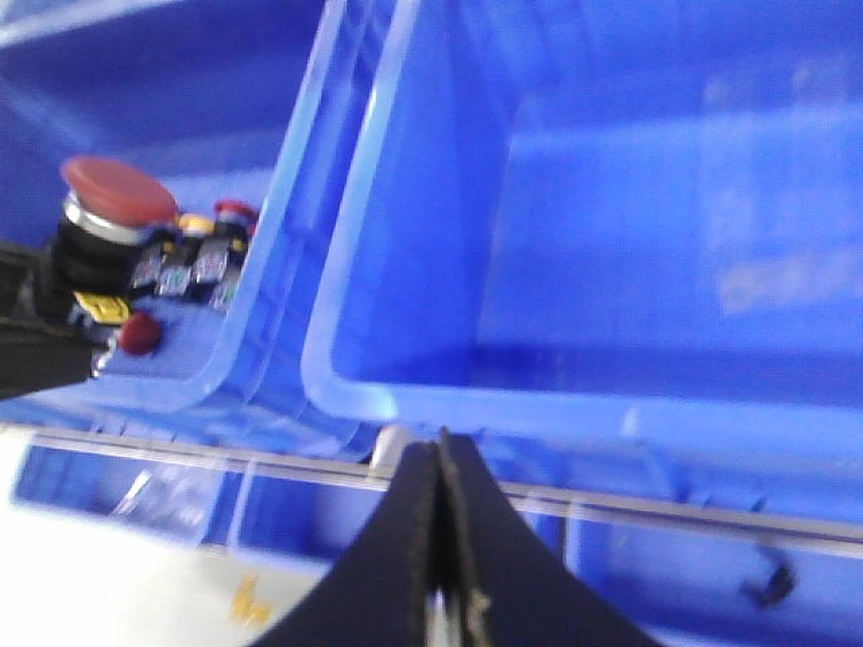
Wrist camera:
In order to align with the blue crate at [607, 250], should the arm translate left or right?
right
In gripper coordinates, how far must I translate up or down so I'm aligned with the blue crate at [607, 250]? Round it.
down 5 cm
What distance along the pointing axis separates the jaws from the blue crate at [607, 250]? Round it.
roughly 33 cm
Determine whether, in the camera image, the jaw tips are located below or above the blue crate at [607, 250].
below
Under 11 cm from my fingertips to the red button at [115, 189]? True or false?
false
